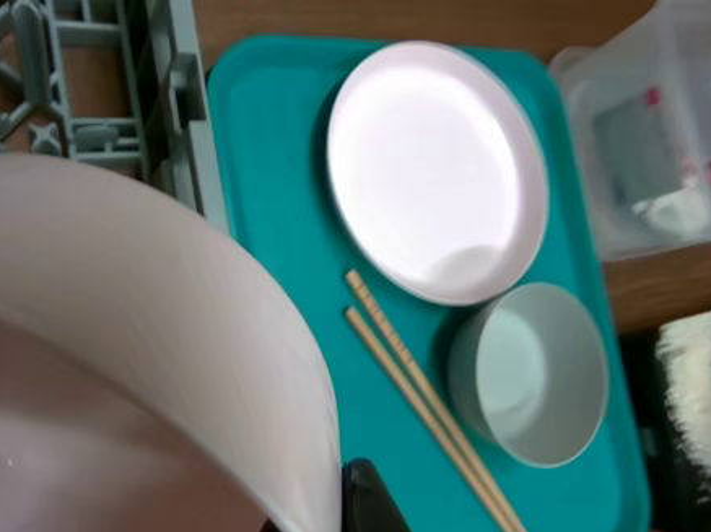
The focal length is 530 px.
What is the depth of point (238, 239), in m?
0.316
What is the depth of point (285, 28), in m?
0.350
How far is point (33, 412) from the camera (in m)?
0.116
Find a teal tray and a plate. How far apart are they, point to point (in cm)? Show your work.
Teal tray: at (279, 74), depth ≈ 34.1 cm
Plate: at (438, 178), depth ≈ 38.2 cm
Gap in the image plane ≈ 12.5 cm
Depth gap = 38.2 - 34.1 = 4.1 cm
Total distance = √(gap in the image plane² + depth gap²) = √(12.5² + 4.1²) = 13.2 cm
